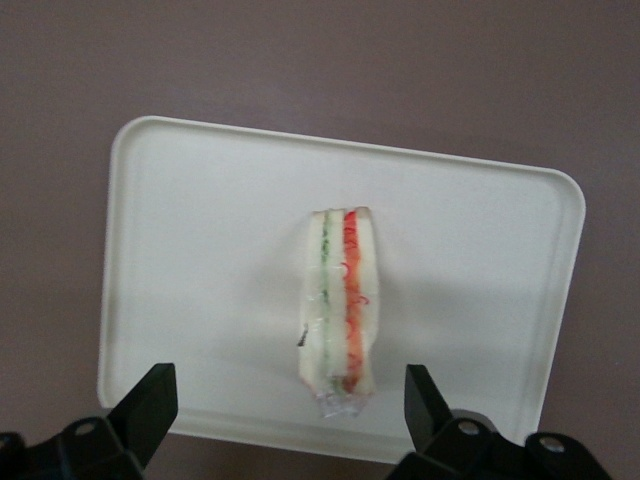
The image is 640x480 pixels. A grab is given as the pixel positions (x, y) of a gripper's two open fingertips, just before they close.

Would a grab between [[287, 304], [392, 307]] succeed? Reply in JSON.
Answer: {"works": true}

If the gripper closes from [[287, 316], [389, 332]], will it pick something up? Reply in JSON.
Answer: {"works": true}

